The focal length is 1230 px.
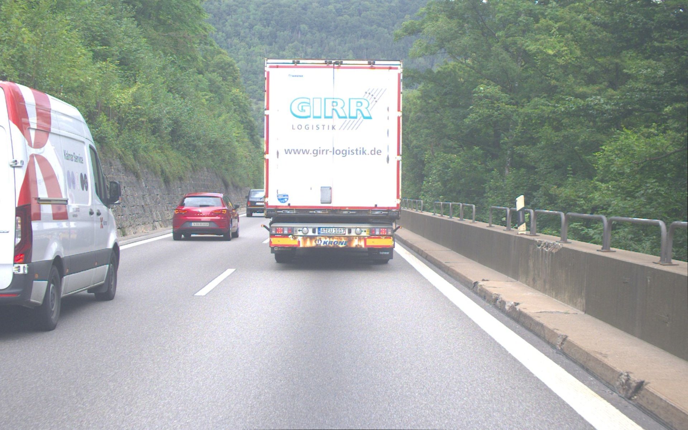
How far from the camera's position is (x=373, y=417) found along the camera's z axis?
8.26 m

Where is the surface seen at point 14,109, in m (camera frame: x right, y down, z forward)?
(-3.08, -0.94, 11.53)

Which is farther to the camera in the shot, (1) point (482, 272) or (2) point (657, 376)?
(1) point (482, 272)

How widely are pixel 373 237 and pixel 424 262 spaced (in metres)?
3.80

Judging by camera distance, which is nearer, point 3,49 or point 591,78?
point 3,49

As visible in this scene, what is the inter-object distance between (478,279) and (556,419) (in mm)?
13702

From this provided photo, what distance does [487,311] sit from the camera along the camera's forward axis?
15.6 metres

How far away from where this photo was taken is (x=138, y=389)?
30.6ft

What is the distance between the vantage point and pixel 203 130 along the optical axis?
62028mm

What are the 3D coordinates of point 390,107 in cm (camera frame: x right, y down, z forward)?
(87, -185, 2206)

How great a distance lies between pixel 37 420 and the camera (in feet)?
26.4

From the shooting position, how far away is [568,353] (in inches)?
455

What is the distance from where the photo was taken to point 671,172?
30993 mm

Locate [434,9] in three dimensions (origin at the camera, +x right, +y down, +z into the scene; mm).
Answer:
(5157, -11037, 67927)

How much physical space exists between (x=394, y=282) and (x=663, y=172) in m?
12.4

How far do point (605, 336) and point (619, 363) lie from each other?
77.9 inches

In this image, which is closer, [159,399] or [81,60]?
[159,399]

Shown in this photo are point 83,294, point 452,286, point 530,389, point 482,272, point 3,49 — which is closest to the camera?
point 530,389

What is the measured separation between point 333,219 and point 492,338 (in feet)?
42.8

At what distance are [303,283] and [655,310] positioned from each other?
925cm

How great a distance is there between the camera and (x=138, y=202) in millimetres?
40166

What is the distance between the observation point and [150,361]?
1089 centimetres

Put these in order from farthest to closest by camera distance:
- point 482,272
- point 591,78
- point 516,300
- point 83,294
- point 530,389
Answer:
point 591,78 → point 482,272 → point 516,300 → point 83,294 → point 530,389
